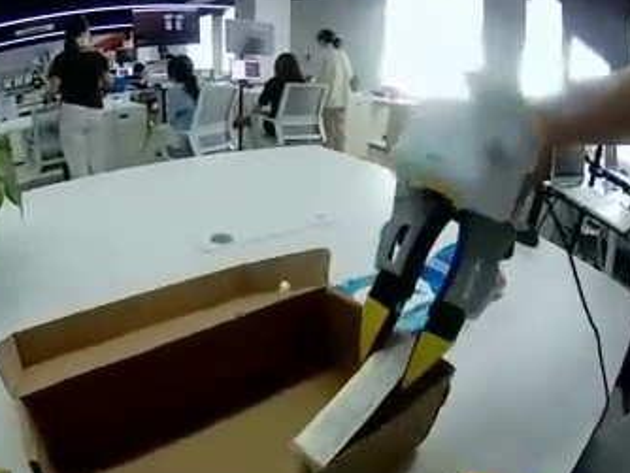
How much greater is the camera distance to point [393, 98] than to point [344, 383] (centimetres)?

Approximately 437 centimetres.

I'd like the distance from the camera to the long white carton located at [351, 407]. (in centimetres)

The long white carton located at [351, 407] sits about 25 centimetres away.

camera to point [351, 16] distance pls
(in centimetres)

About 534 centimetres.

